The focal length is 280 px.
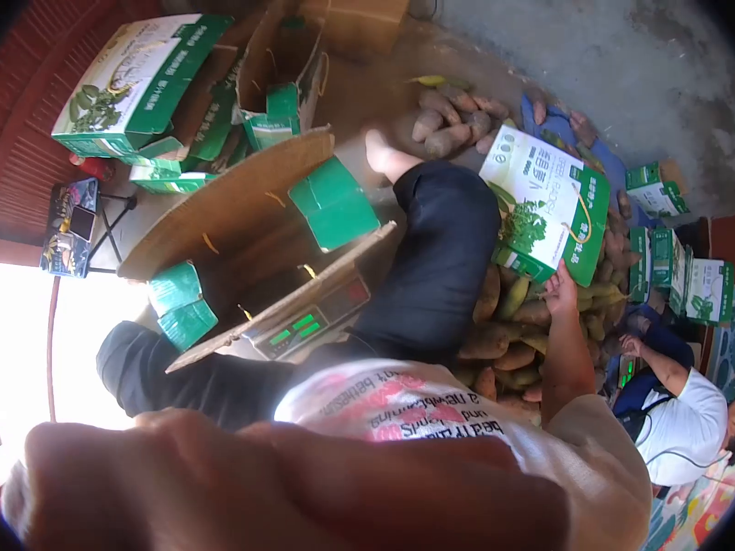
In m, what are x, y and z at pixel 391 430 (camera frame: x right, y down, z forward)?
(0.021, 0.135, 0.220)

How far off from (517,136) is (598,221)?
0.308 metres

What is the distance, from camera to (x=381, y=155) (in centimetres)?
65.7

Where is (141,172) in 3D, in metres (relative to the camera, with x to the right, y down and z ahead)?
(-0.605, -0.277, 0.539)

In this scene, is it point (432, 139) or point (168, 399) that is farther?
point (432, 139)

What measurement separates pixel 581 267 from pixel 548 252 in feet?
0.298

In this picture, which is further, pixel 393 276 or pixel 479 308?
pixel 479 308

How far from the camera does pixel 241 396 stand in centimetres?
38.8

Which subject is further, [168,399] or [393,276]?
[393,276]

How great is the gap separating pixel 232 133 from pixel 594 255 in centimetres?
88.6

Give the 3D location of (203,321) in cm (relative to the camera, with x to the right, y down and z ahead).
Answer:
(-23.7, 6.8, 35.7)

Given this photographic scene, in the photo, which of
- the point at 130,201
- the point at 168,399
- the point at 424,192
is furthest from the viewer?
the point at 130,201

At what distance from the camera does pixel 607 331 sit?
91.6cm

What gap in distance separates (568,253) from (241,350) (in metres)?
0.857

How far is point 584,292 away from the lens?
71.3 cm

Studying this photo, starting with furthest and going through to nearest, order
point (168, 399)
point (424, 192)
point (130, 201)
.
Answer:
point (130, 201), point (424, 192), point (168, 399)

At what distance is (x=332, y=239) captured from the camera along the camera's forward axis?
0.397m

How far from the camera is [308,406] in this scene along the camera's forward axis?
0.300 meters

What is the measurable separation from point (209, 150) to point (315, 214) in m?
0.336

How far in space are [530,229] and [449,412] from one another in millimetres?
488

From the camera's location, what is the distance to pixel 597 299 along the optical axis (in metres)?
0.749

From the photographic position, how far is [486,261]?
424mm

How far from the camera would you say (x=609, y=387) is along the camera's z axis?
89.8 cm
